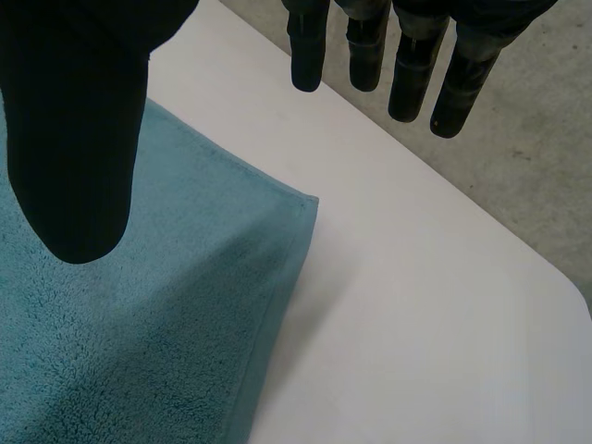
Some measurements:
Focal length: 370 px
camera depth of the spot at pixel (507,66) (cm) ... 56.6
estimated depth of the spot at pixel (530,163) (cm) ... 59.9
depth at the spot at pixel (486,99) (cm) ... 59.7
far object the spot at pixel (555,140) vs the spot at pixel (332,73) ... spot at pixel (332,73)
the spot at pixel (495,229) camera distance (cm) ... 61.8
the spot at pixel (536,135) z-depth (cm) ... 58.1
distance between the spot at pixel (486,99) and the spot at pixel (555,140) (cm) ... 12.4
